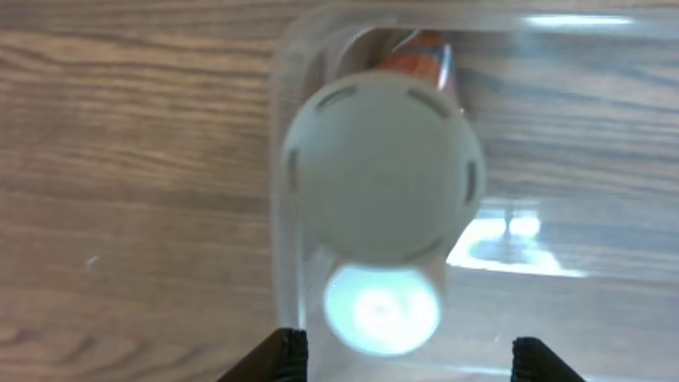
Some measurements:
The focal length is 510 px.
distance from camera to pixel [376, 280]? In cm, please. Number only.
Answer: 11.7
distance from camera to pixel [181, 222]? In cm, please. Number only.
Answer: 26.1
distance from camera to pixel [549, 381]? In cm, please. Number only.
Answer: 7.1
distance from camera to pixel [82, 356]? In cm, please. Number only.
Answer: 30.6
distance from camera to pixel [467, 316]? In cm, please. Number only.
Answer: 25.0
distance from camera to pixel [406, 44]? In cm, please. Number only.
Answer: 20.7
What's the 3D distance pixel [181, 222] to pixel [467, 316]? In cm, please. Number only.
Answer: 14.8
